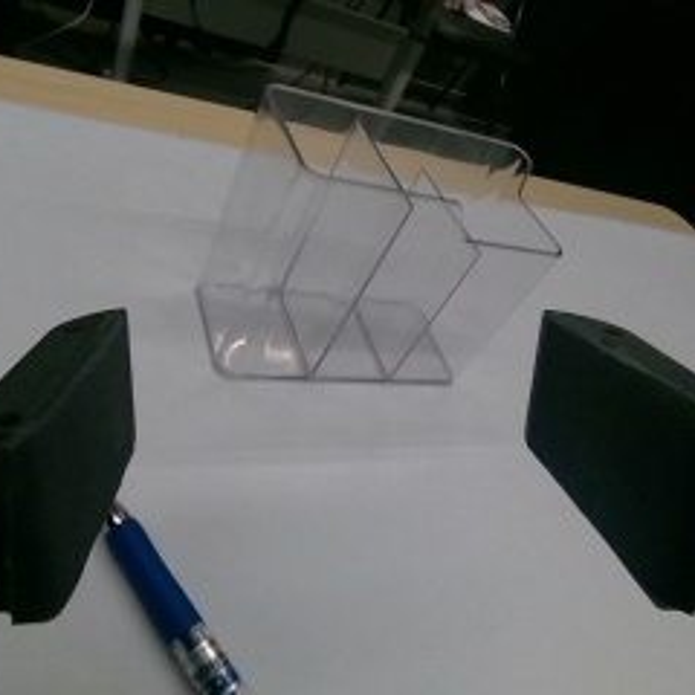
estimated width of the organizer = 13.3 cm
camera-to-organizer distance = 22.8 cm
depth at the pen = 18.1 cm
